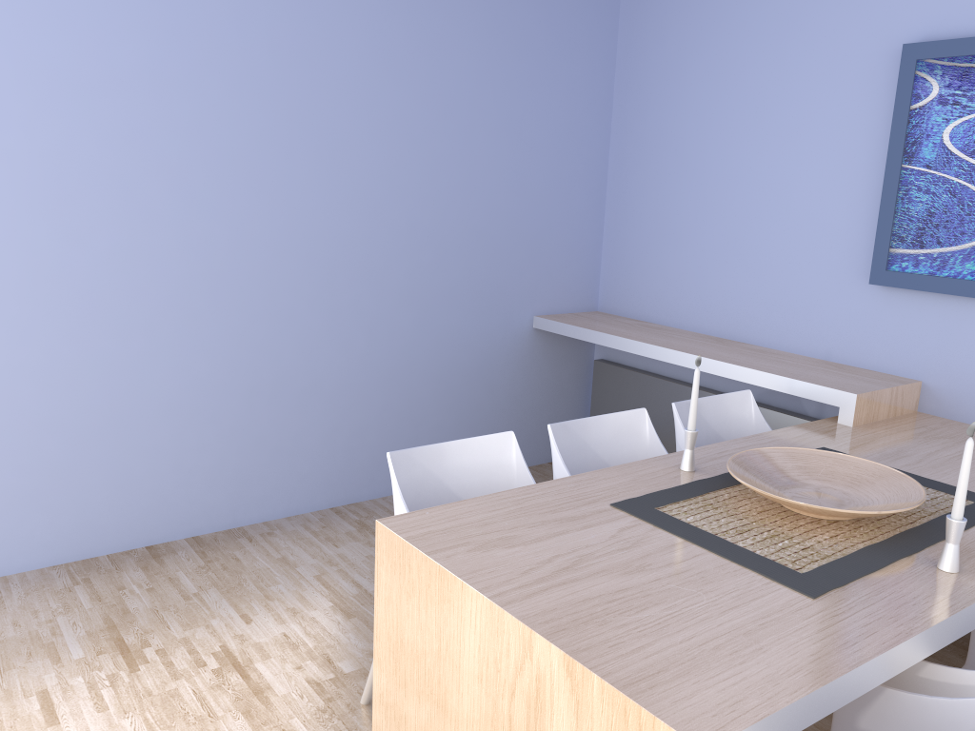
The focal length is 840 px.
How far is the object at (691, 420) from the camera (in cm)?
246.7
